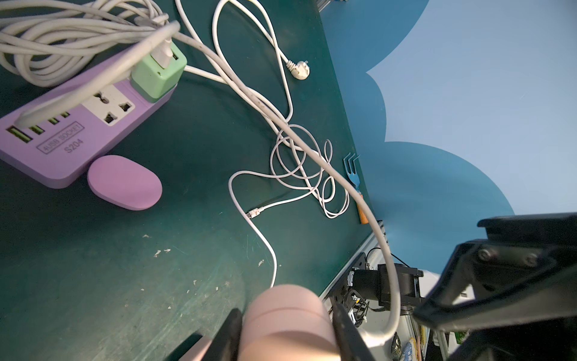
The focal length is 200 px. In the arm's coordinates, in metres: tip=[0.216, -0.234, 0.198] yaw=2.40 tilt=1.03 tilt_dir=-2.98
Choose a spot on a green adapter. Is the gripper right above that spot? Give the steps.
Green adapter: pixel (158, 73)
Spot straight below the gripper: (284, 311)
Offset right in the picture ≈ -0.048 m
Offset up in the picture ≈ 0.173 m
Picture right, in the arm's axes = (cos(yaw), sin(yaw)) = (cos(2.40), sin(2.40)) = (-0.737, 0.675)
Picture up, in the arm's axes = (-sin(yaw), cos(yaw)) = (-0.675, -0.737)
Move = offset right × picture right + offset up × picture up = -0.048 × (-0.737, 0.675) + 0.173 × (-0.675, -0.737) = (-0.081, -0.160) m
Target = tip + move = (0.216, -0.234) + (-0.081, -0.160) = (0.135, -0.394) m
Distance to move = √((-0.081)² + (-0.160)²) = 0.179 m
Lined up (within 0.02 m)? 0.179 ≥ 0.02, so no
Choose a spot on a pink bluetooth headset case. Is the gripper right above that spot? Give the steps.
Pink bluetooth headset case: pixel (287, 319)
Spot straight below the gripper: (284, 311)
Offset right in the picture ≈ -0.015 m
Offset up in the picture ≈ 0.002 m
Picture right, in the arm's axes = (cos(yaw), sin(yaw)) = (cos(2.40), sin(2.40)) = (-0.737, 0.675)
Picture up, in the arm's axes = (-sin(yaw), cos(yaw)) = (-0.675, -0.737)
Move = offset right × picture right + offset up × picture up = -0.015 × (-0.737, 0.675) + 0.002 × (-0.675, -0.737) = (0.010, -0.012) m
Target = tip + move = (0.216, -0.234) + (0.010, -0.012) = (0.226, -0.246) m
Distance to move = √(0.010² + (-0.012)²) = 0.016 m
Lined up (within 0.02 m)? 0.016 < 0.02, so yes
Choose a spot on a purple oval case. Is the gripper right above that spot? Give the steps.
Purple oval case: pixel (125, 183)
Spot straight below the gripper: (284, 311)
Offset right in the picture ≈ -0.051 m
Offset up in the picture ≈ 0.086 m
Picture right, in the arm's axes = (cos(yaw), sin(yaw)) = (cos(2.40), sin(2.40)) = (-0.737, 0.675)
Picture up, in the arm's axes = (-sin(yaw), cos(yaw)) = (-0.675, -0.737)
Move = offset right × picture right + offset up × picture up = -0.051 × (-0.737, 0.675) + 0.086 × (-0.675, -0.737) = (-0.020, -0.098) m
Target = tip + move = (0.216, -0.234) + (-0.020, -0.098) = (0.196, -0.332) m
Distance to move = √((-0.020)² + (-0.098)²) = 0.100 m
Lined up (within 0.02 m)? 0.100 ≥ 0.02, so no
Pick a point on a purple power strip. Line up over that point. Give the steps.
Purple power strip: pixel (71, 131)
Spot straight below the gripper: (284, 311)
Offset right in the picture ≈ -0.092 m
Offset up in the picture ≈ 0.117 m
Picture right, in the arm's axes = (cos(yaw), sin(yaw)) = (cos(2.40), sin(2.40)) = (-0.737, 0.675)
Picture up, in the arm's axes = (-sin(yaw), cos(yaw)) = (-0.675, -0.737)
Move = offset right × picture right + offset up × picture up = -0.092 × (-0.737, 0.675) + 0.117 × (-0.675, -0.737) = (-0.011, -0.148) m
Target = tip + move = (0.216, -0.234) + (-0.011, -0.148) = (0.205, -0.382) m
Distance to move = √((-0.011)² + (-0.148)²) = 0.148 m
Lined up to begin with (within 0.02 m)? 0.148 ≥ 0.02, so no
